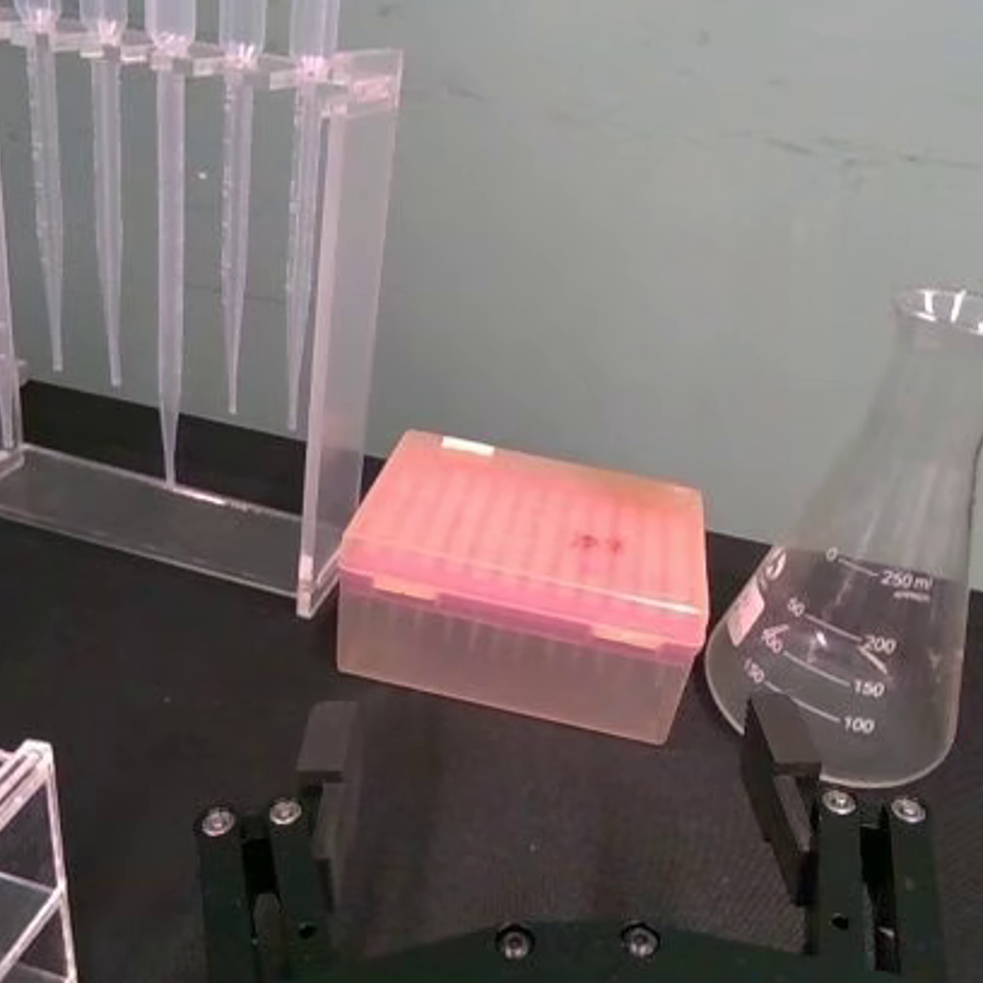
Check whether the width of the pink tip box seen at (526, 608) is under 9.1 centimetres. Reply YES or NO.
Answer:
NO
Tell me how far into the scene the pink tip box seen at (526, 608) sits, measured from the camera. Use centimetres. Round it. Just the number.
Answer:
30
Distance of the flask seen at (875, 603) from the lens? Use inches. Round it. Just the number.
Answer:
12
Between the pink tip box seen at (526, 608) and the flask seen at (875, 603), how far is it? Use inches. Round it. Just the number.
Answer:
4
